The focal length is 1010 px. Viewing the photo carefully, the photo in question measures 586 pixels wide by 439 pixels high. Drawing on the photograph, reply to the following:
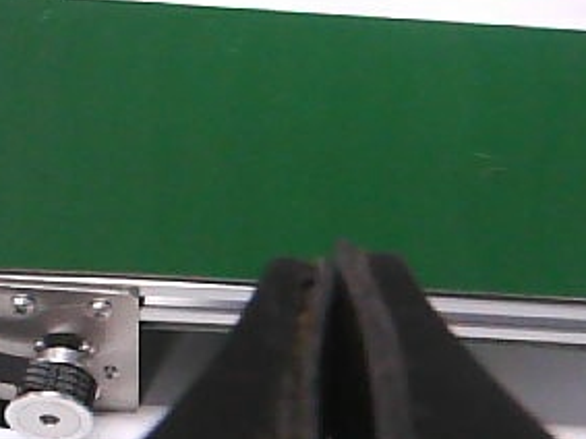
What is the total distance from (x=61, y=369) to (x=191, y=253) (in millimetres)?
54

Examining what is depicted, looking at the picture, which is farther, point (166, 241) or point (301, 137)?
point (301, 137)

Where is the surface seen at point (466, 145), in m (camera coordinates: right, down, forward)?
(0.066, -0.028, 0.383)

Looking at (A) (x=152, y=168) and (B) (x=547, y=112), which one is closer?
(A) (x=152, y=168)

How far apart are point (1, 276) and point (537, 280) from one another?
17.4cm

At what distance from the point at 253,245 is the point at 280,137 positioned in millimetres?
53

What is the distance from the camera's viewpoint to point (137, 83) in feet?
1.298

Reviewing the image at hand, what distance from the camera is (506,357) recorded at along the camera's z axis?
0.408m

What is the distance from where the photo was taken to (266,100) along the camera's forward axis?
393mm

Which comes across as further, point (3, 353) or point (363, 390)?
point (3, 353)

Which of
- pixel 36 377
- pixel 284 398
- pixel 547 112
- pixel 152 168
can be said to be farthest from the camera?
pixel 547 112

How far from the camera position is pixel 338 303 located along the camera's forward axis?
0.115 m

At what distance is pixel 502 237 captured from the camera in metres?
0.354

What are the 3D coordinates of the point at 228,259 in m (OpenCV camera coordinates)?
(-0.021, 0.013, 0.341)

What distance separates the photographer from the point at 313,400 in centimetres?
8.9

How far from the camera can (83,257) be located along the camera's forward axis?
1.107 ft

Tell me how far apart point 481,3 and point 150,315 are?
12.20 inches

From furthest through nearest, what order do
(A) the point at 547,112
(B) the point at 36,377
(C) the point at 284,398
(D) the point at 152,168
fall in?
(A) the point at 547,112, (D) the point at 152,168, (B) the point at 36,377, (C) the point at 284,398

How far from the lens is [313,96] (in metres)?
0.397

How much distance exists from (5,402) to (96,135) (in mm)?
97

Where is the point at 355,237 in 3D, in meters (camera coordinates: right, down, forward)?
(0.021, 0.006, 0.351)

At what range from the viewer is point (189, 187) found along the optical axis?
36.0 centimetres

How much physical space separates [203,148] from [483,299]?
4.51 inches
